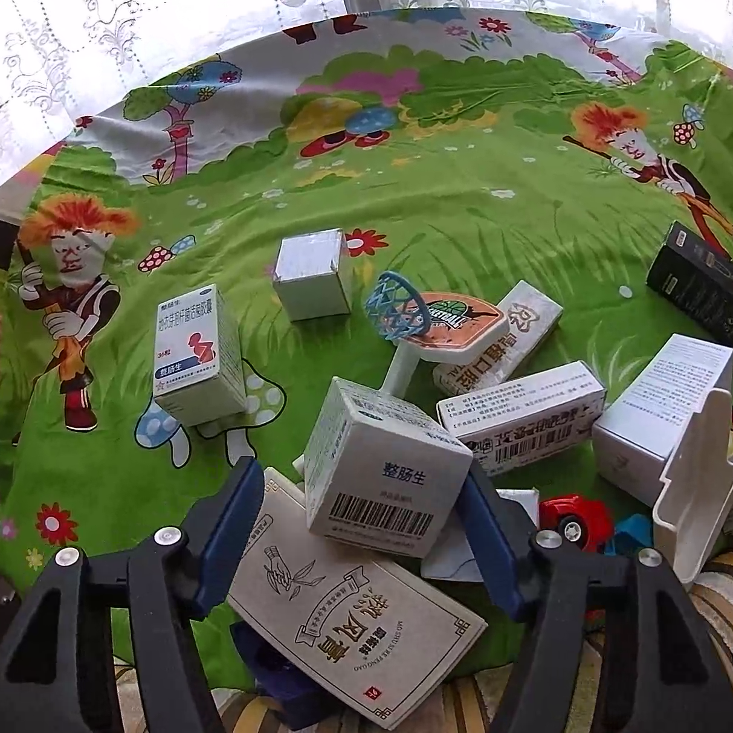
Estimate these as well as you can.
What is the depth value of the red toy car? 4.6 inches
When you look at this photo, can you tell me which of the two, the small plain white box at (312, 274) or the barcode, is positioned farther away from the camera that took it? the small plain white box
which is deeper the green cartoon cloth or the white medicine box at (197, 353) the green cartoon cloth
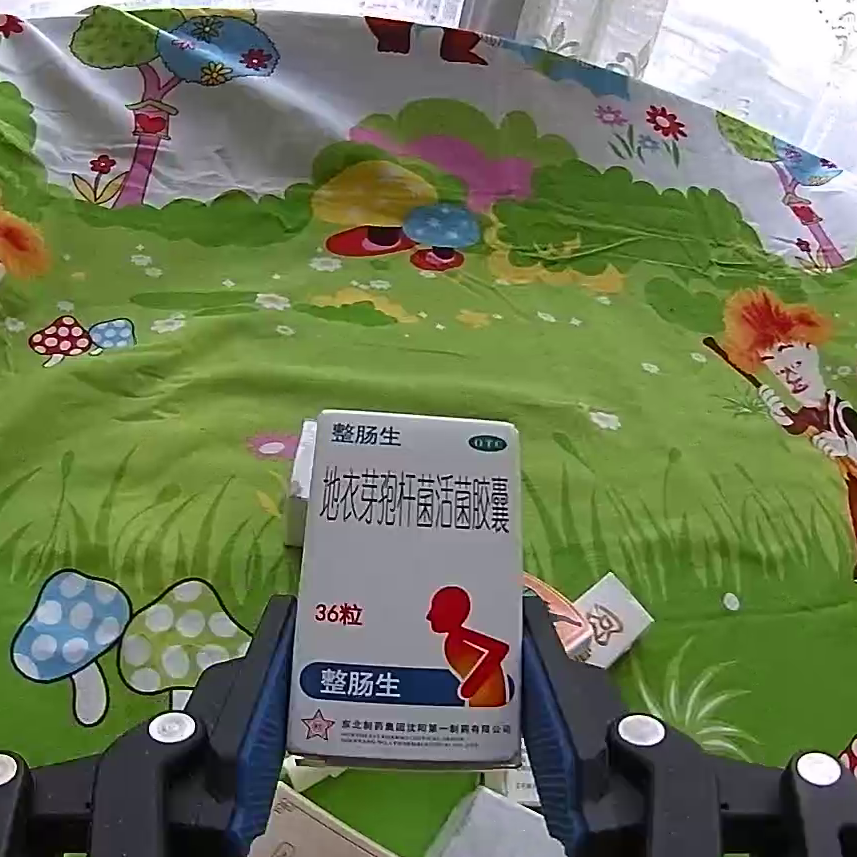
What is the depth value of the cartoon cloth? 12.2 inches
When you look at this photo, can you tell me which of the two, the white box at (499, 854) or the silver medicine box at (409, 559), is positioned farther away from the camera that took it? the white box
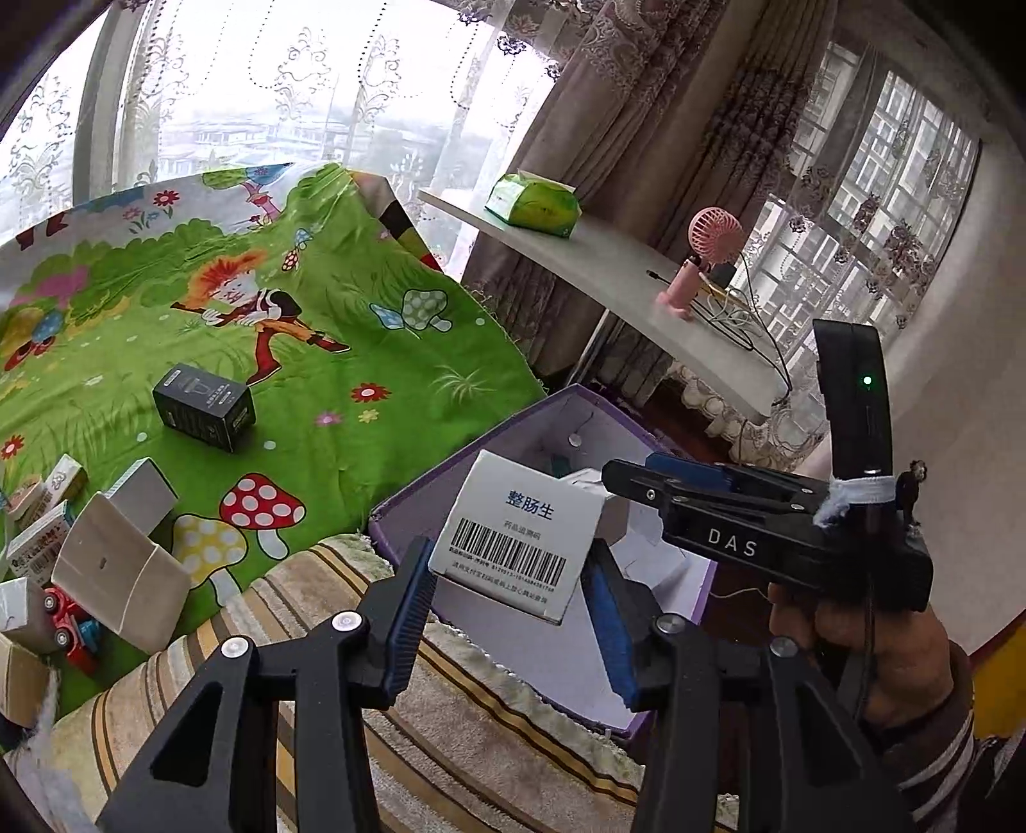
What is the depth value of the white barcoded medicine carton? 3.9 inches
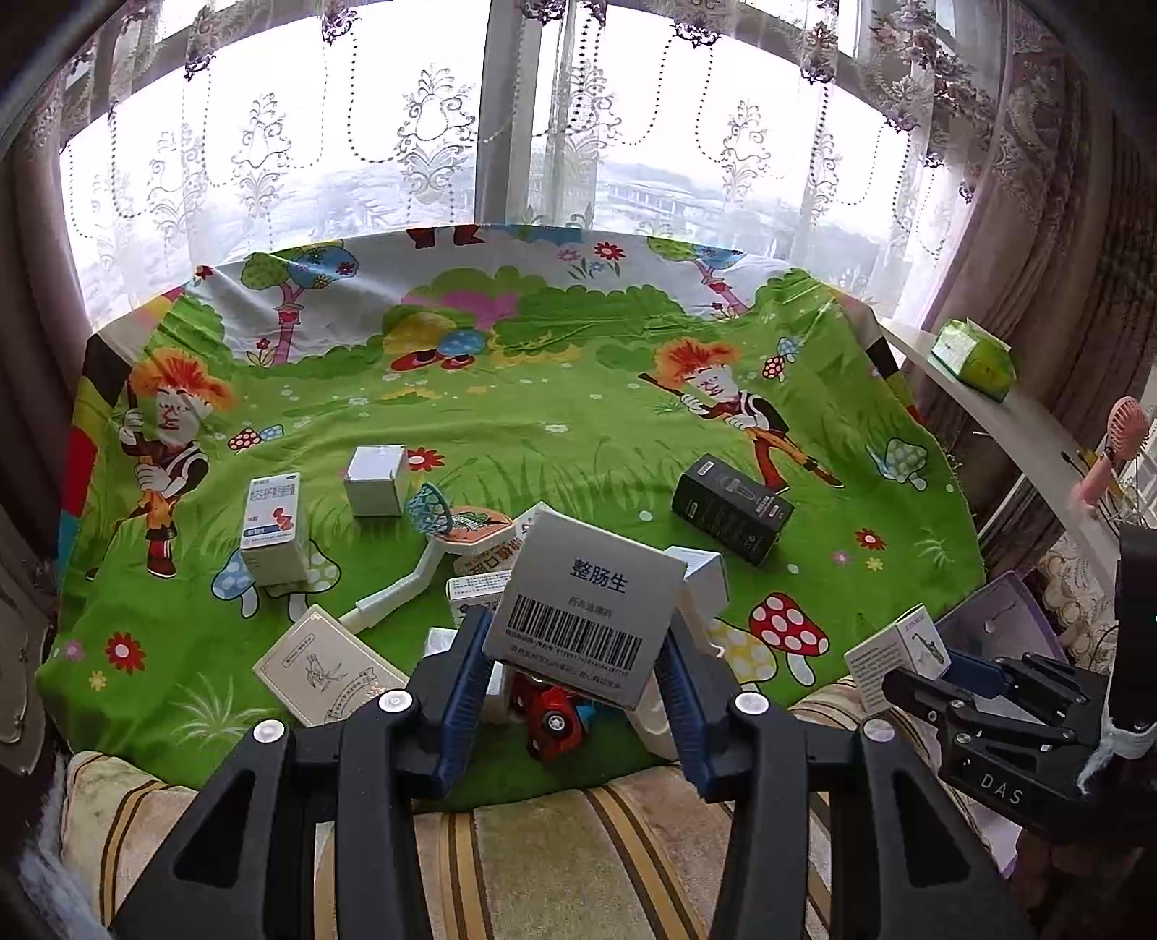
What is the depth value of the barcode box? 3.9 inches
